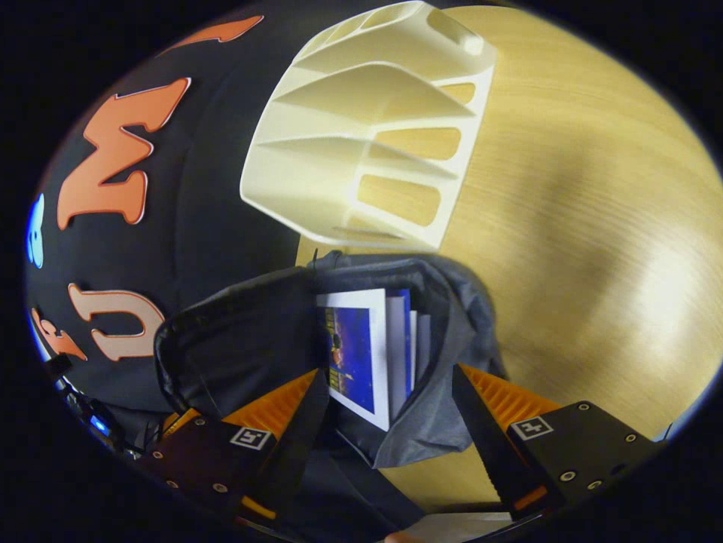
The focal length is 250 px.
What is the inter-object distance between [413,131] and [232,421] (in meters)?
0.359

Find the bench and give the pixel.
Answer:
(595, 211)

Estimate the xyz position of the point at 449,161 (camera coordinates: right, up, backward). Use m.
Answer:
(0.091, 0.134, -0.220)

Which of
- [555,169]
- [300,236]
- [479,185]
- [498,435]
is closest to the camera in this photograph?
[498,435]

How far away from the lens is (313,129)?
0.289 meters

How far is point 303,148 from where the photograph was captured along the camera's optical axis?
0.299 meters

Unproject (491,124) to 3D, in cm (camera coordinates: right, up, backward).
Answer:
(12.6, 16.9, -17.2)

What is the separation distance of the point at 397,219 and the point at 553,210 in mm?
182

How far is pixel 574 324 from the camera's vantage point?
0.128m

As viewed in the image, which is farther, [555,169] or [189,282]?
[189,282]

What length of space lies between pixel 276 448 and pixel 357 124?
42.7 cm

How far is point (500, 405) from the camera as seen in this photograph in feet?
0.264

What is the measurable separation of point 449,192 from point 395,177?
0.095 meters

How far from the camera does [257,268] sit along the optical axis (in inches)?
21.65

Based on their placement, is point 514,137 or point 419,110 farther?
point 419,110

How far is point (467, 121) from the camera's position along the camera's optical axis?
191 mm

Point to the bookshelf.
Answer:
(363, 143)

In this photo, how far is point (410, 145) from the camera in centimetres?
26.6

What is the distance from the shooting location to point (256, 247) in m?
0.536
